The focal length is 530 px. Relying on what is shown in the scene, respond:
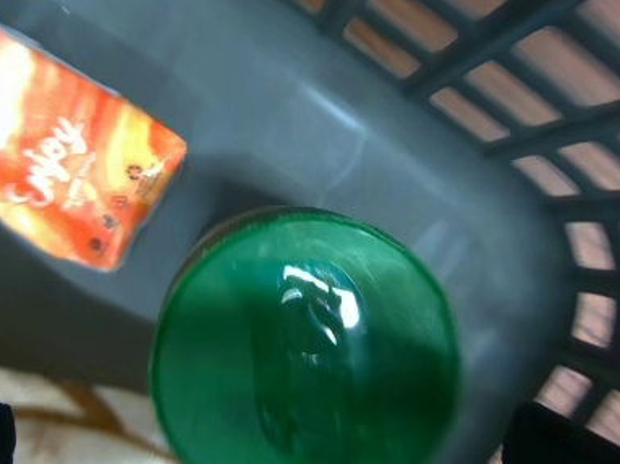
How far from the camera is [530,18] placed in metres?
0.12

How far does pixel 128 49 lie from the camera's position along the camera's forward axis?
6.96 inches

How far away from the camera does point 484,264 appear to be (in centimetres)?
20.1

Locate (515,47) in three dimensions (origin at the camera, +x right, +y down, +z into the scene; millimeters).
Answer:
(48, -44, 131)

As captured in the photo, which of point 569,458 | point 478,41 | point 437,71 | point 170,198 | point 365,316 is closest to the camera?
point 569,458

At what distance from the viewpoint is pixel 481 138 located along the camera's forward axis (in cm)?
17.7

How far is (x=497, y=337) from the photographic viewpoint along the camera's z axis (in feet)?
0.67

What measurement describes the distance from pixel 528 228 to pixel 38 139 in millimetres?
167

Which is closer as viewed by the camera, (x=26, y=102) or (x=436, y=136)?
(x=26, y=102)

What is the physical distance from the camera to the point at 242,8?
0.18 m

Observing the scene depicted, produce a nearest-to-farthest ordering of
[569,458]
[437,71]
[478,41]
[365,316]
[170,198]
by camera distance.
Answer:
[569,458], [365,316], [478,41], [437,71], [170,198]

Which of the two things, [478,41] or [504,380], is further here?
[504,380]

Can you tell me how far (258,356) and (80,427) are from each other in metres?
0.08

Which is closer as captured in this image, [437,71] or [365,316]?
[365,316]

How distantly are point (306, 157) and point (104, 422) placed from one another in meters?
0.11

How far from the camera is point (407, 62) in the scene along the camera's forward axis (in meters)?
0.16

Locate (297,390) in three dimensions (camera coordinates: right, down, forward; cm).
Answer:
(-0.3, 3.2, 10.7)

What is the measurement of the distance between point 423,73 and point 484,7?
0.04 metres

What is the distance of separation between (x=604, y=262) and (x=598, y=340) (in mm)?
25

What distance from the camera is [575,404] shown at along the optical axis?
174 mm

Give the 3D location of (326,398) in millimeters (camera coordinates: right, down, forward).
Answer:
(3, 34, 108)

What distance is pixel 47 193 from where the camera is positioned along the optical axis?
0.496ft

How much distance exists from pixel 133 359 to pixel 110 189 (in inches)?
2.58
